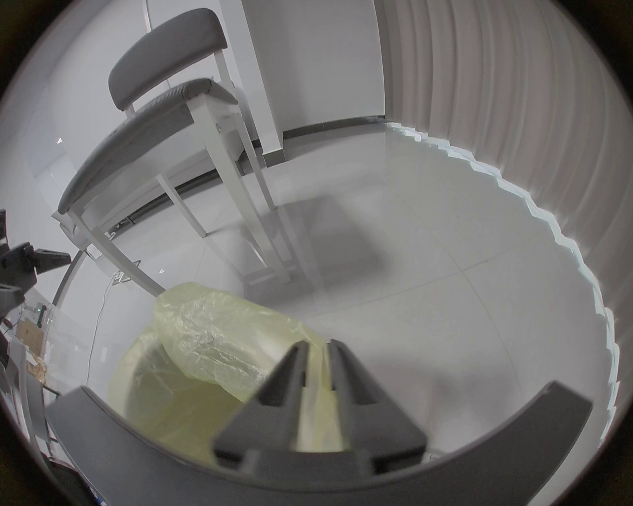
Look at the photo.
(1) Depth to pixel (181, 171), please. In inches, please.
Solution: 35.7 in
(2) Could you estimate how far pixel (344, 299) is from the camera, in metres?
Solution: 0.385 m
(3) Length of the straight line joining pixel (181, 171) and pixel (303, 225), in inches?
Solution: 40.9 in
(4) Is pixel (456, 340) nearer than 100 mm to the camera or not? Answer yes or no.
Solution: No
